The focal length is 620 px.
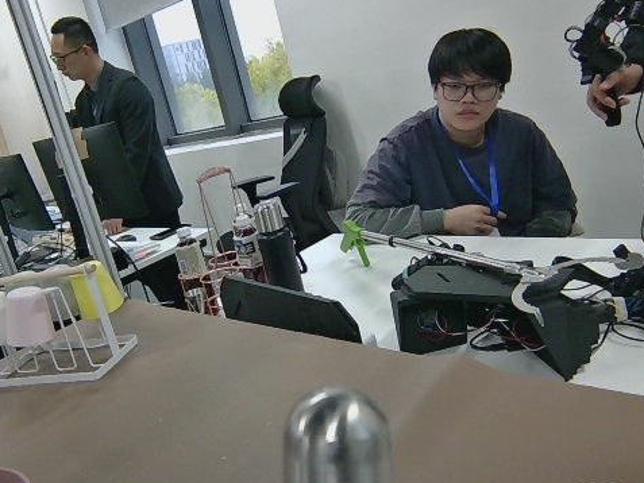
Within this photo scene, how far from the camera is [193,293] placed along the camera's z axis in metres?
1.293

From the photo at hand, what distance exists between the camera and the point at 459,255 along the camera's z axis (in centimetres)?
105.9

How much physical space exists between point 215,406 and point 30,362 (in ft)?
1.570

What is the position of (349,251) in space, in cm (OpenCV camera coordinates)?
(7.0, 2.7, 164.9)

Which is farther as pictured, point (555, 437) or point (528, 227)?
point (528, 227)

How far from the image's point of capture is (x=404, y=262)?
1482 mm

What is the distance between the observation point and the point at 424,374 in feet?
2.571

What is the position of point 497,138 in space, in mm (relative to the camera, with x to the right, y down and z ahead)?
(468, -276, 1700)

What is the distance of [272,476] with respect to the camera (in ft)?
2.143

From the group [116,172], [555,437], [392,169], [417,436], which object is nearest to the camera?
[555,437]

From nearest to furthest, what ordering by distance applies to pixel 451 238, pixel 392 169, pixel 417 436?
pixel 417 436, pixel 451 238, pixel 392 169

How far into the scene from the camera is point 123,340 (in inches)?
43.49

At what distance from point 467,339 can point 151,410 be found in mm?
510

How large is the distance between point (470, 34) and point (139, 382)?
1.161 metres

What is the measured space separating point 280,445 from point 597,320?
495 mm

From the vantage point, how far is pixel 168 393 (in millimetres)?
888

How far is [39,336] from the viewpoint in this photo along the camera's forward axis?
0.996 m

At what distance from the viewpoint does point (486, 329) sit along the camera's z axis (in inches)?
39.31

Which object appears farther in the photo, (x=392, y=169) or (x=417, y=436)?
(x=392, y=169)

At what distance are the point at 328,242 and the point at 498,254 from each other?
0.527 m

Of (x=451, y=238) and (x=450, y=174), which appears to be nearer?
(x=451, y=238)

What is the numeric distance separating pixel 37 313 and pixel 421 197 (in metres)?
1.050

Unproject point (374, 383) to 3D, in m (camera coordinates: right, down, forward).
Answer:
(0.065, 0.178, 0.786)
